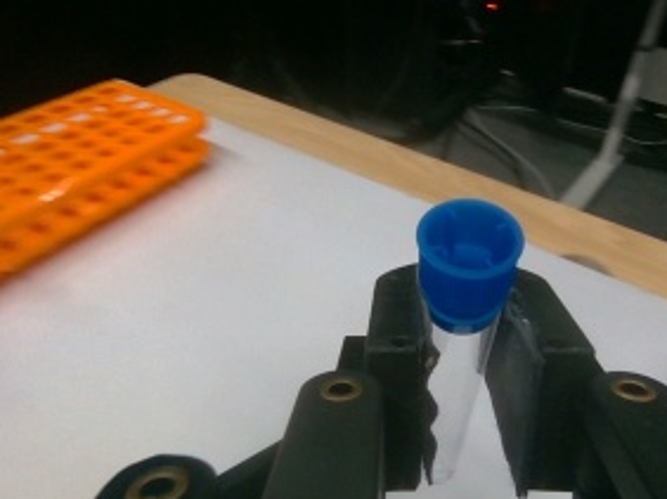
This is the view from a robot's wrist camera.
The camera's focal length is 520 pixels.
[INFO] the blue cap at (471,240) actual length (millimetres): 21
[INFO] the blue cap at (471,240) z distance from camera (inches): 3.2
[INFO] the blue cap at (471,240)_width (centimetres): 1.4
